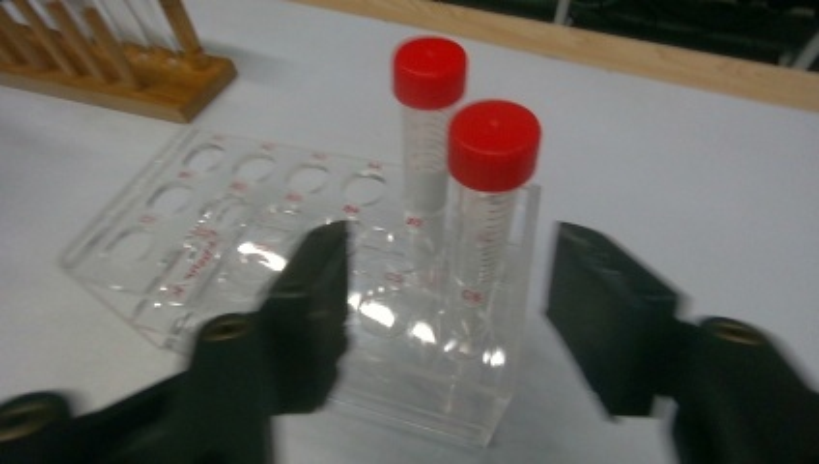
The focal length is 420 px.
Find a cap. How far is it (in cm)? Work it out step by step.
Pixel: (493, 128)
Edges: (494, 101), (494, 190)
Span in the image = 190 − 101 = 89 px
Real span ≈ 2.1 cm
Distance = focal length × real span / span in the image = 420 × 2.1 / 89 = 9.9 cm
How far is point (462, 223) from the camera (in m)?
0.113
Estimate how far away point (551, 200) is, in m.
0.247
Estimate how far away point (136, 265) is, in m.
0.144
